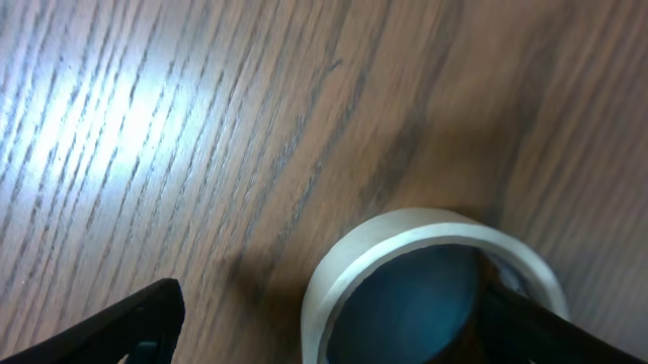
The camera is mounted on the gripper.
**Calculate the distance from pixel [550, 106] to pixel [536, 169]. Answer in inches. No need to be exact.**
1 in.

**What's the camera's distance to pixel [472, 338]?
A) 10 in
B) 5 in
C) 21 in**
B

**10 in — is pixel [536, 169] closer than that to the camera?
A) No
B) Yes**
B

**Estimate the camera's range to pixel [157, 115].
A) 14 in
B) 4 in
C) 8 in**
B

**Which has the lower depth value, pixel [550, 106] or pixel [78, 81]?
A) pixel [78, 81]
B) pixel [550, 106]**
A

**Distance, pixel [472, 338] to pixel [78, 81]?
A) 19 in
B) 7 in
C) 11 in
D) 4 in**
B

